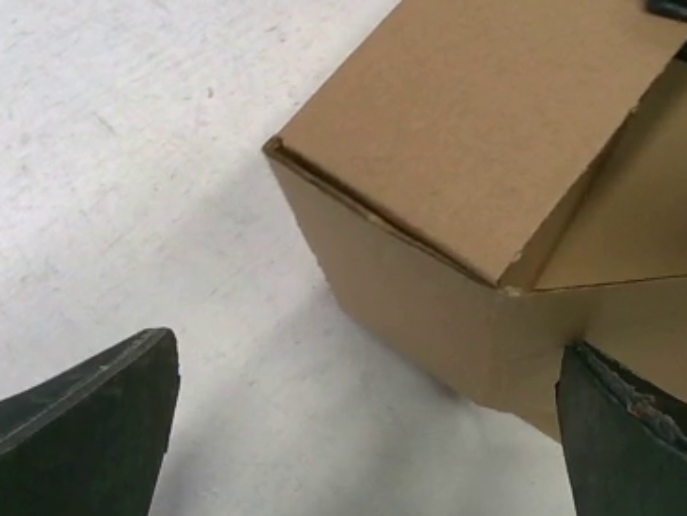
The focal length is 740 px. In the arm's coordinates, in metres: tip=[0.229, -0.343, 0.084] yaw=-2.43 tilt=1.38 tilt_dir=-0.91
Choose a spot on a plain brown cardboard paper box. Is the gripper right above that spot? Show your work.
Plain brown cardboard paper box: at (511, 182)
Spot straight below the gripper: (301, 437)
Offset right in the image ≈ 0.014 m
Offset up in the image ≈ 0.014 m
Image right, in the arm's axes = (cos(yaw), sin(yaw)) = (cos(-2.43), sin(-2.43)) = (-0.757, -0.653)
Image up, in the arm's axes = (-sin(yaw), cos(yaw)) = (0.653, -0.757)
Move = offset right * image right + offset up * image up = 0.014 * (-0.757, -0.653) + 0.014 * (0.653, -0.757) = (-0.001, -0.020) m
Target = tip + move = (0.229, -0.343) + (-0.001, -0.020) = (0.228, -0.363) m
Length of the move = sqrt((-0.001)^2 + (-0.020)^2) = 0.02002 m
Lined up (within 0.02 m)? 0.02002 >= 0.02, so no
